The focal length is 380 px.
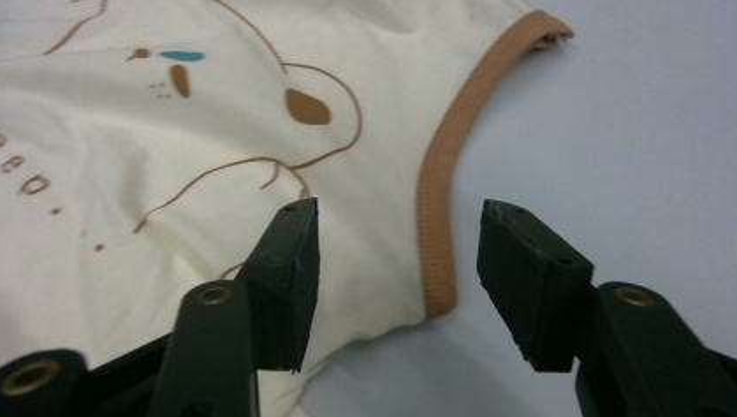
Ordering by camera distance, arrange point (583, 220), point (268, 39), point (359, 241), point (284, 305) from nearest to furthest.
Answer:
point (284, 305) < point (359, 241) < point (583, 220) < point (268, 39)

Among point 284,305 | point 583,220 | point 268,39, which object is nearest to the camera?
point 284,305

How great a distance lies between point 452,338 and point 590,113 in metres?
0.121

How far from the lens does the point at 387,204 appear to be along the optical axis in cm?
14.9

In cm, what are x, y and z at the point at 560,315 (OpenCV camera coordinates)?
(3.6, 2.0, 7.1)

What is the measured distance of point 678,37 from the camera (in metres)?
0.194

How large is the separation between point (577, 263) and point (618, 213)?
10.8cm

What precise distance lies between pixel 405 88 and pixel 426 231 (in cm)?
6.9

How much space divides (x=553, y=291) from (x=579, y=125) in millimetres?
129

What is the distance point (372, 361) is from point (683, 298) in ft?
0.397

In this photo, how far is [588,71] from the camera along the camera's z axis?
183mm

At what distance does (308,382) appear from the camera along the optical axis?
0.128 m

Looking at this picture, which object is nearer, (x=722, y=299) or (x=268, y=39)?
(x=722, y=299)

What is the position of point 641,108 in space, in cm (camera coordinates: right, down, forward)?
(12.7, -4.7, 17.7)

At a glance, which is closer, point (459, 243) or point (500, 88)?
point (459, 243)

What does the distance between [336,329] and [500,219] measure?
0.240ft

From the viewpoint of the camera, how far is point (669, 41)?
7.59 inches

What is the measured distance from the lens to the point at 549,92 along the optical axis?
6.99 inches

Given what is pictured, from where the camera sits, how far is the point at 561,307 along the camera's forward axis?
7.1 cm

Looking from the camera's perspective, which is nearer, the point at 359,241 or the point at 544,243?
the point at 544,243

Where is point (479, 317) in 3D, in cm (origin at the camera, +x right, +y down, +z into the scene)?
(4.0, 4.0, 13.9)

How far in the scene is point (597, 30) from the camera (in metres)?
0.193

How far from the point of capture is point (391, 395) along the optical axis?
0.128 meters
